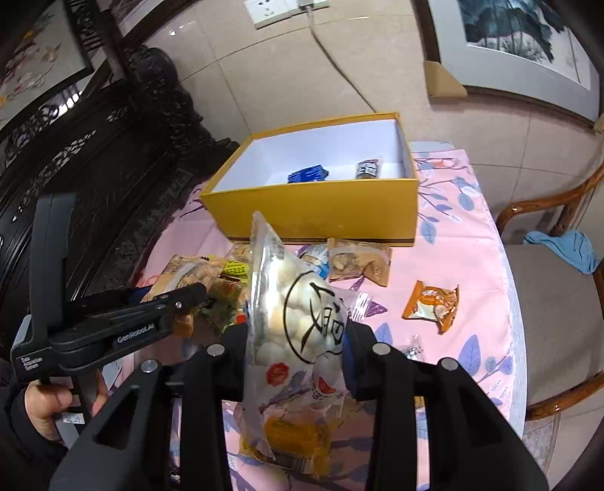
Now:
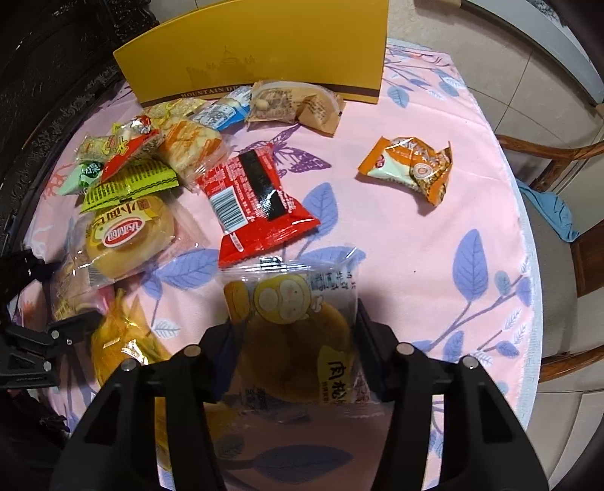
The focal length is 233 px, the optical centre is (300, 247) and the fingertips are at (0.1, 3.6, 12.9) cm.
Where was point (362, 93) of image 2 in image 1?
[402, 241]
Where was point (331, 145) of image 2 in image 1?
[385, 294]
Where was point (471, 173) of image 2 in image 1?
[475, 291]
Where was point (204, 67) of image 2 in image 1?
[287, 225]
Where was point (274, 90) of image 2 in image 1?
[346, 255]
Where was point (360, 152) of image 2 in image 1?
[403, 297]
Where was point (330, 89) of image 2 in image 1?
[381, 242]
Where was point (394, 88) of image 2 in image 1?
[425, 223]
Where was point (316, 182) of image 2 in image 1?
[379, 323]
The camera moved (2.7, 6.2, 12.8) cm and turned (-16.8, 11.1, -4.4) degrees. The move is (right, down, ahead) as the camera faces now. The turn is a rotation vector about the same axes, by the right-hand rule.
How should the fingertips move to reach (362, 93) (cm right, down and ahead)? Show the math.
Same point in image 1: (402, 241)
Lens distortion: too large to triangulate
Depth ≈ 18.7 cm
Right of the camera ≈ 6.2 cm
Down from the camera ≈ -15.2 cm
From the fingertips = (right, down, depth) - fingertips = (6.2, -15.2, 18.7) - (0.1, 3.6, 12.9) = (6.1, -18.8, 5.8) cm
Between the fingers? no
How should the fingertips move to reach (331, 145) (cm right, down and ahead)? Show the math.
Same point in image 1: (385, 294)
Lens distortion: too large to triangulate
Depth ≈ 17.5 cm
Right of the camera ≈ 2.5 cm
Down from the camera ≈ -8.2 cm
From the fingertips = (right, down, depth) - fingertips = (2.5, -8.2, 17.5) - (0.1, 3.6, 12.9) = (2.4, -11.8, 4.6) cm
Between the fingers? no
